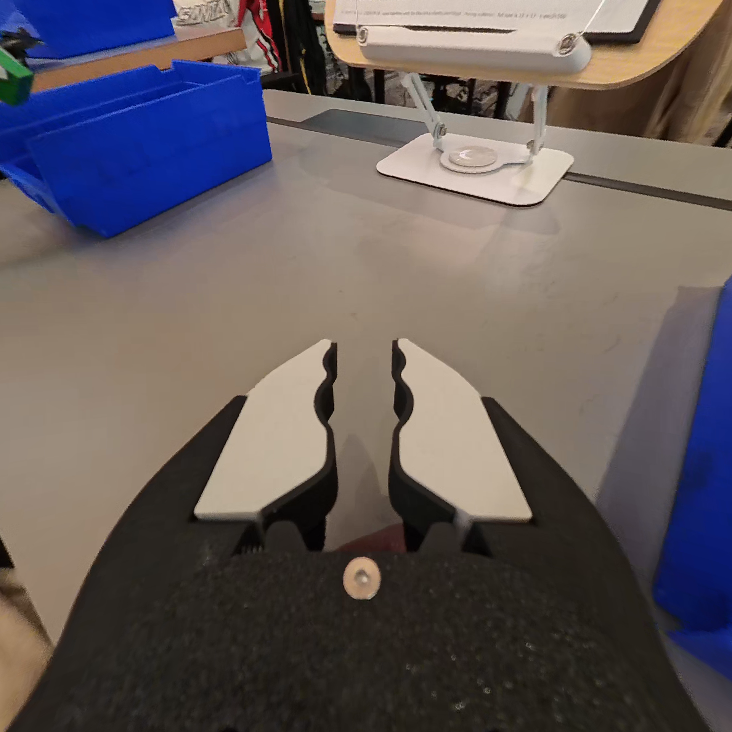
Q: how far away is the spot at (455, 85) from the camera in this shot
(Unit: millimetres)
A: roughly 2447 millimetres
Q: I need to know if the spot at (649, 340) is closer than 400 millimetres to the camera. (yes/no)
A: yes
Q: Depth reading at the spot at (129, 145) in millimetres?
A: roughly 332 millimetres
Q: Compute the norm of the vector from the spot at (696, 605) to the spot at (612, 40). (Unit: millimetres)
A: roughly 351 millimetres
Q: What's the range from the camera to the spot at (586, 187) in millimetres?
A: roughly 364 millimetres
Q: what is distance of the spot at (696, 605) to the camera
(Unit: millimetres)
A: roughly 109 millimetres
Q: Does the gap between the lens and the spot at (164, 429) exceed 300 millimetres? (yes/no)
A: no
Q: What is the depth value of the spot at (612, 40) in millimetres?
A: roughly 226 millimetres
